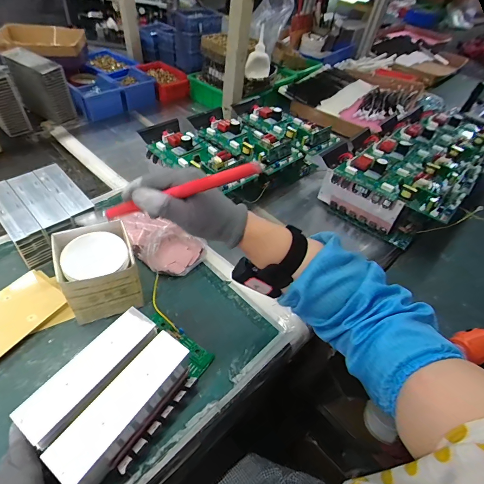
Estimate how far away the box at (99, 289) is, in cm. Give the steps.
Edge pixels: (82, 227), (109, 317)
Physical span ≈ 15.0 cm
Apparent span = √((109 − 82)² + (317 − 227)²) = 94 px
Focal length ≈ 310 px
Distance = focal length × physical span / apparent span = 310 × 15.0 / 94 = 49.5 cm
